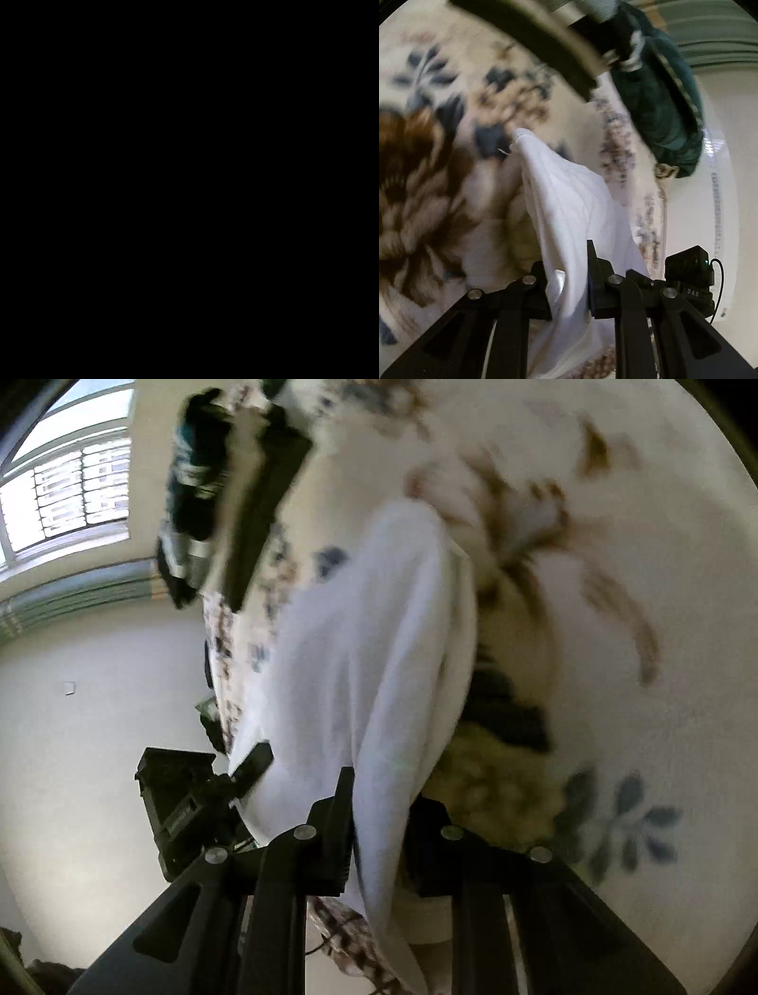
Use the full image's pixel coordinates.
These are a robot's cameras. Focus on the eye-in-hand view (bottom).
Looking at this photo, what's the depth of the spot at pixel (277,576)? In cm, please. 31.6 centimeters
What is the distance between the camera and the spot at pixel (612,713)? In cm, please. 8.5 centimeters
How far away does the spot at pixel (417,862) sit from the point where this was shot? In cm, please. 7.1 centimeters
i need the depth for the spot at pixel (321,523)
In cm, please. 22.6 centimeters
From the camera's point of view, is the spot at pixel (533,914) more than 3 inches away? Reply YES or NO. NO
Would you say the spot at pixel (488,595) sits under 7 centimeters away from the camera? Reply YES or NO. NO
